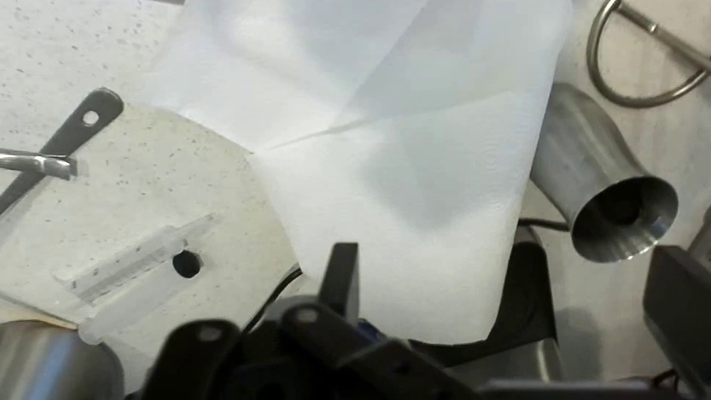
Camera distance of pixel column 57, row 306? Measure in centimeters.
56.2
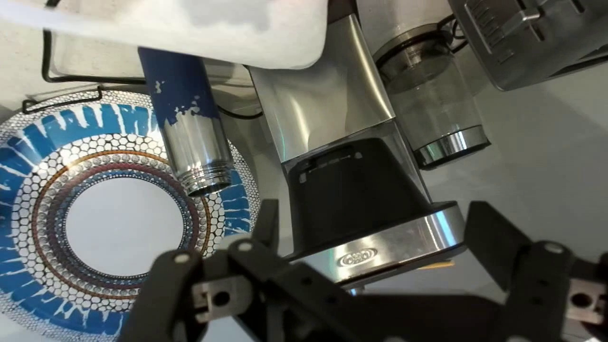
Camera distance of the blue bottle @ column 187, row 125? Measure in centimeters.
41.6
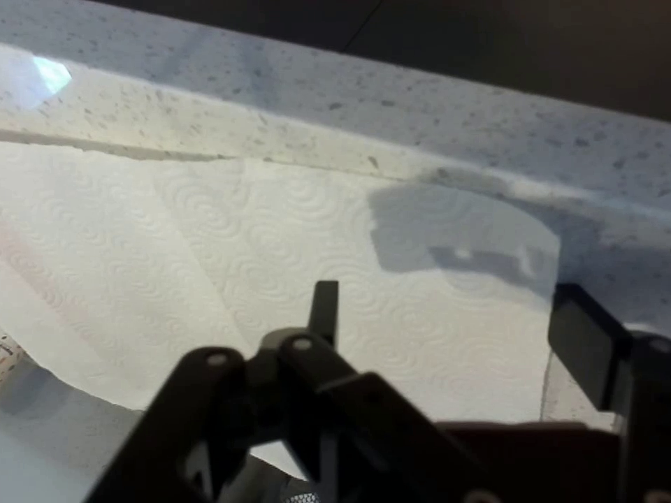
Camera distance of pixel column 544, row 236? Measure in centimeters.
14.6
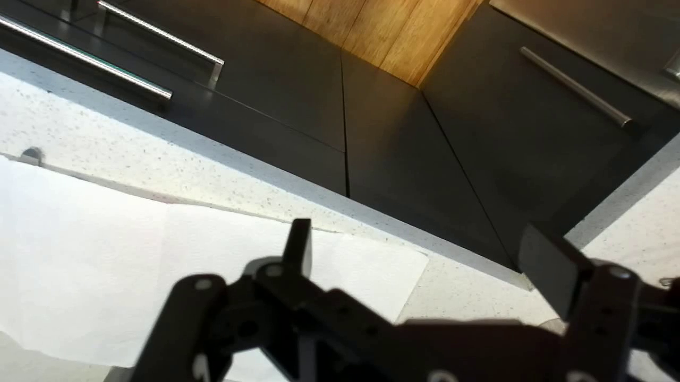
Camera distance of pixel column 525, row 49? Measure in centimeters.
78.3
